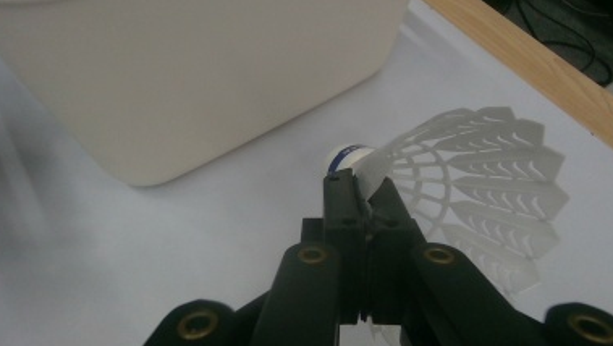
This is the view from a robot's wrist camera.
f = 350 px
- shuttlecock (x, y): 469,188
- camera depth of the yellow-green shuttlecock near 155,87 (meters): no yellow-green shuttlecock in this image
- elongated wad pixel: elongated wad not visible
